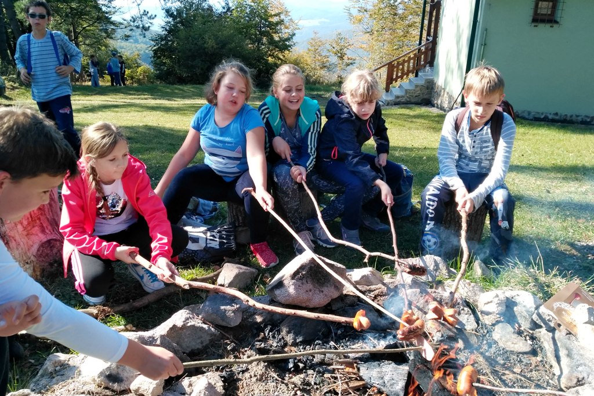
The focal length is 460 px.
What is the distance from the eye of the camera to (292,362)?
2250 millimetres

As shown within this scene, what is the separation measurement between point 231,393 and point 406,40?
21.5m

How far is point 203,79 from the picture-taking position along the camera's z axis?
20.4 metres

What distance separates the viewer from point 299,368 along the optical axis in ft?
7.41

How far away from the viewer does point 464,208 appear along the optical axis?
3014 mm

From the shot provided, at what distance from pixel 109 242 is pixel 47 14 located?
3.35 m

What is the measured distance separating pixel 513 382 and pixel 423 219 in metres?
1.47

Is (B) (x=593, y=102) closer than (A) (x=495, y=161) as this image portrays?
No

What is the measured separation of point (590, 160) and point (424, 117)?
4.45 m

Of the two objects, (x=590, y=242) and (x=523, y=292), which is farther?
(x=590, y=242)

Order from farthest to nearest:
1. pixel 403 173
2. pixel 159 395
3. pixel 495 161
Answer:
pixel 403 173
pixel 495 161
pixel 159 395

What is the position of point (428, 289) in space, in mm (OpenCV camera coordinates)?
(728, 502, 2527)

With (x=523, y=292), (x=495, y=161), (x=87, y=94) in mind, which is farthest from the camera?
(x=87, y=94)

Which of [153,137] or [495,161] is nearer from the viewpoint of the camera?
[495,161]

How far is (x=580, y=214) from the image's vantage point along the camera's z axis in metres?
4.29

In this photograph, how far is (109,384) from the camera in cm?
209

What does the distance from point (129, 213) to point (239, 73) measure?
128 cm

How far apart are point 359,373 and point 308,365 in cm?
25

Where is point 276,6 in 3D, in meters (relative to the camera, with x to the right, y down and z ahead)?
(-1.09, -10.11, 24.22)

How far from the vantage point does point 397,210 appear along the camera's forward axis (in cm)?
410

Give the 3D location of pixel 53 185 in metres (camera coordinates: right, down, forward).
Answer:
(-0.82, -0.04, 1.54)

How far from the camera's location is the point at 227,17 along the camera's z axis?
73.7ft

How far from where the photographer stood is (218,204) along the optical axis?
4.43m
